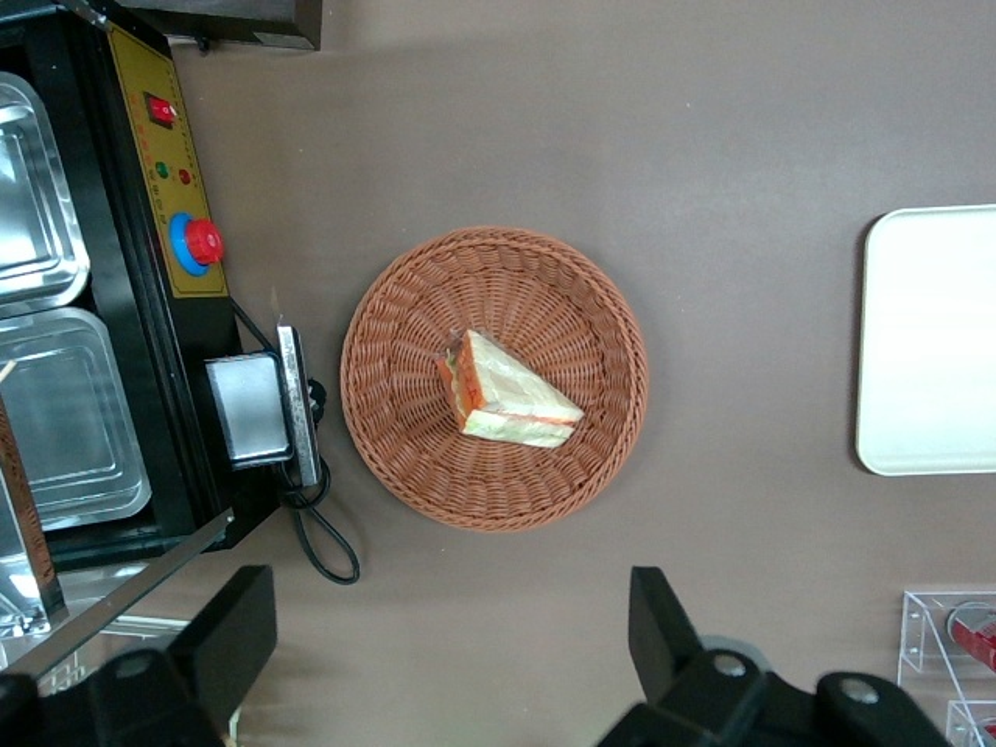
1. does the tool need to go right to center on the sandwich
yes
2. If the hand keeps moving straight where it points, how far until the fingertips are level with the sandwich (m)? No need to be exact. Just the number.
0.34
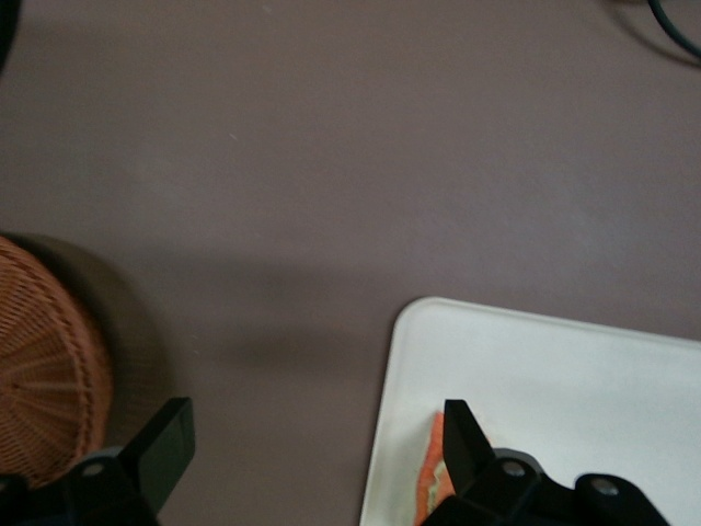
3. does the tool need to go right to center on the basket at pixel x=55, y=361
no
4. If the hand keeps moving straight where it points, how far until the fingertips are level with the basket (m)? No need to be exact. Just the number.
0.21
